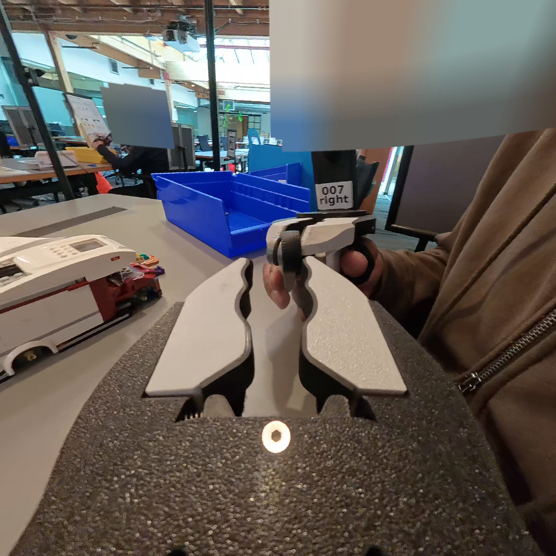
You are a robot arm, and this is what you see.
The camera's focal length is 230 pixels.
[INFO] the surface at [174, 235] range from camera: 485 mm
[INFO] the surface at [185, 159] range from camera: 1807 mm
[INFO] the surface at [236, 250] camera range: 406 mm
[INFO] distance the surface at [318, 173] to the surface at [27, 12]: 8139 mm
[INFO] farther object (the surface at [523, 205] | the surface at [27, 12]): The surface at [27, 12]
